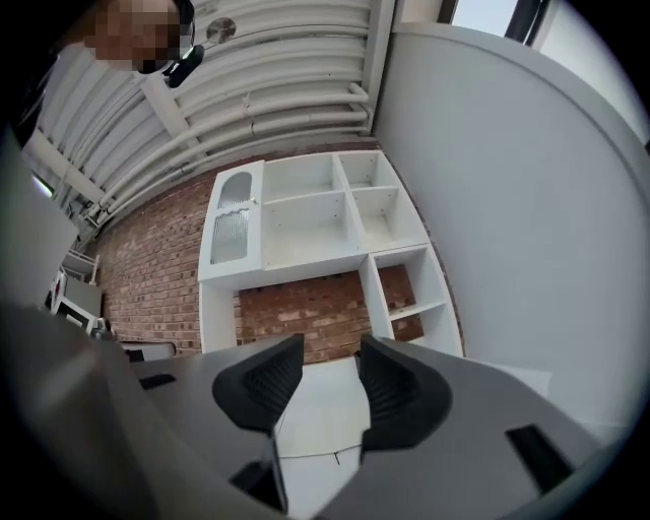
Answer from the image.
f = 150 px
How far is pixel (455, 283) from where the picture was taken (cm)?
73.7 centimetres
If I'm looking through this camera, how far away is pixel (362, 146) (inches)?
49.3 inches
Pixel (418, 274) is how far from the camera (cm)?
66.4 centimetres
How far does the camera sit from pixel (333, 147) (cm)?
123.9 centimetres
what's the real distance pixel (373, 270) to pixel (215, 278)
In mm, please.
615 millimetres
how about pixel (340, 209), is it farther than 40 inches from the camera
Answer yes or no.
no
